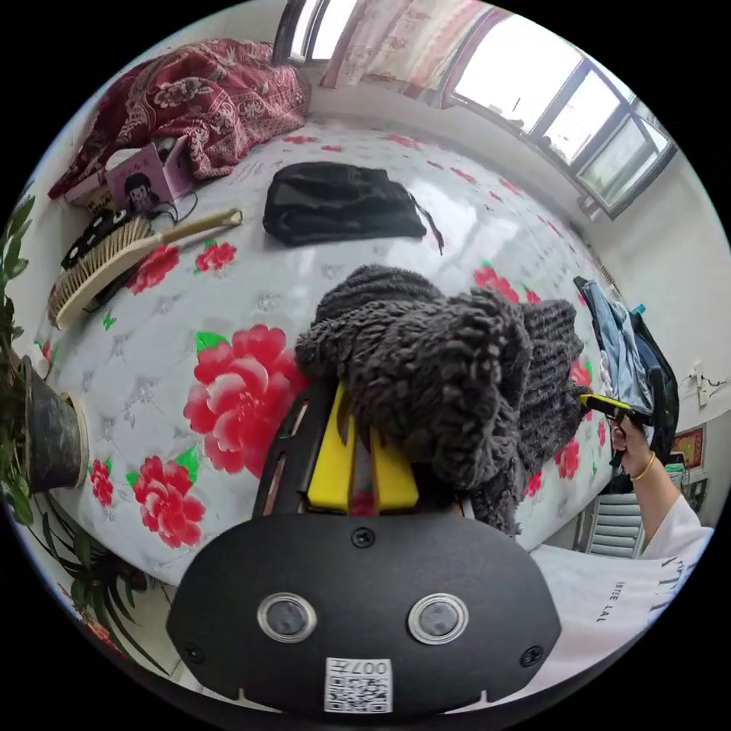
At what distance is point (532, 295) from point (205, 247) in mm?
846

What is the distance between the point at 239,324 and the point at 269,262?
0.438 ft

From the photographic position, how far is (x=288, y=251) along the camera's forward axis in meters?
0.35

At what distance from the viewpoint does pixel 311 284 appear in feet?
1.12

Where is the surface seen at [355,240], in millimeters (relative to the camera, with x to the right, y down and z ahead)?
(-29, -272, 398)

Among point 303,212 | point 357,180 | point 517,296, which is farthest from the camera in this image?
point 517,296

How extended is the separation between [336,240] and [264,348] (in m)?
0.27

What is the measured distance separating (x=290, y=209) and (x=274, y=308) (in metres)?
0.22

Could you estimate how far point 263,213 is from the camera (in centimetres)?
37.1

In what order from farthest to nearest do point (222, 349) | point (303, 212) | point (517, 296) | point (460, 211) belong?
1. point (460, 211)
2. point (517, 296)
3. point (303, 212)
4. point (222, 349)

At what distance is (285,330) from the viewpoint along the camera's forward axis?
12.02 inches

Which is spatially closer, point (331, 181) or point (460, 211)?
point (331, 181)

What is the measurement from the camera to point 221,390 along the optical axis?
259 mm

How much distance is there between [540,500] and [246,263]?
29.42 inches

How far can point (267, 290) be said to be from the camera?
31.8cm

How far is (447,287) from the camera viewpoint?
0.42 metres

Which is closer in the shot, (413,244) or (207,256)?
(207,256)

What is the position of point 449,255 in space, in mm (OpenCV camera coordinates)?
(194, -281, 458)

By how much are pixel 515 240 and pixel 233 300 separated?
3.012 feet

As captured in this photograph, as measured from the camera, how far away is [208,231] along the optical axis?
1.068ft

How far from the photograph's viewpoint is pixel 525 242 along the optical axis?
0.64 metres

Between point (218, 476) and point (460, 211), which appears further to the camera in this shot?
point (460, 211)

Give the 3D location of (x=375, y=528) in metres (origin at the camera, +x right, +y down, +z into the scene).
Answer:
(0.001, 0.041, 0.047)
